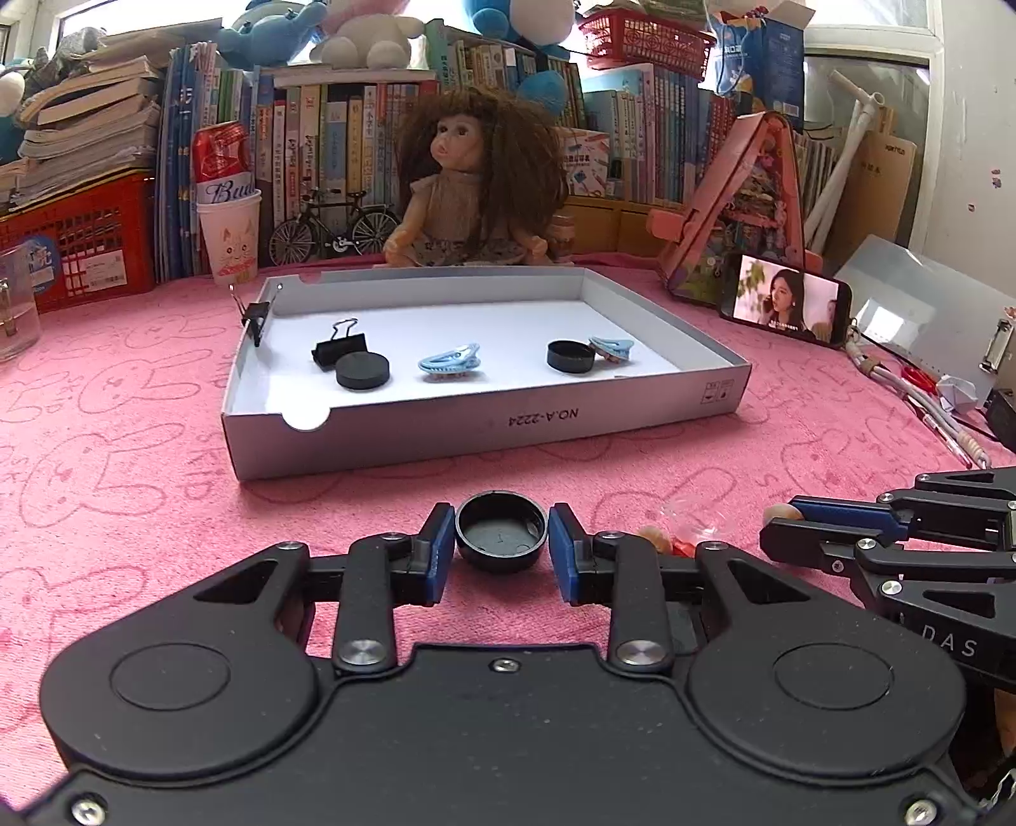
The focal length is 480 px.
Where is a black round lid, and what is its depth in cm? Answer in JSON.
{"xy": [357, 371], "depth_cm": 27.0}
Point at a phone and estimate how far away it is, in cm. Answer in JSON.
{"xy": [770, 297], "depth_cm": 45.9}
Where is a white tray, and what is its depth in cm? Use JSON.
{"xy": [291, 420], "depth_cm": 18.2}
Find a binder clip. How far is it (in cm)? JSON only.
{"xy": [329, 351], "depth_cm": 27.9}
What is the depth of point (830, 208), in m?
0.628
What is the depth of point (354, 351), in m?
0.288
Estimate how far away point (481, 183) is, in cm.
47.4
